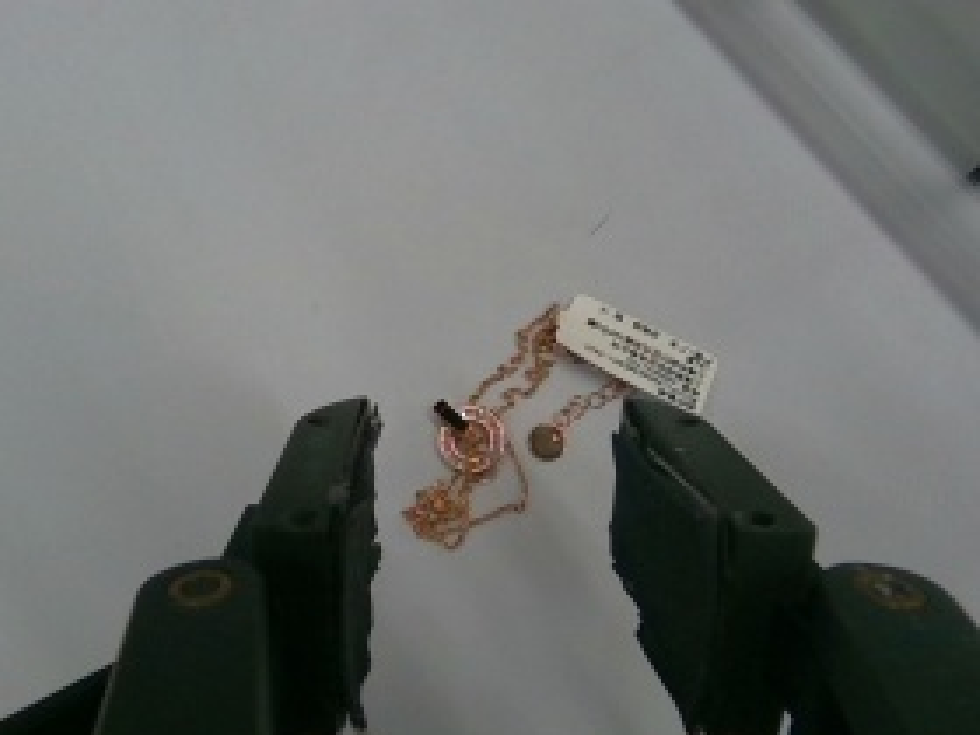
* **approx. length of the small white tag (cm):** 3
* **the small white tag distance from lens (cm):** 15
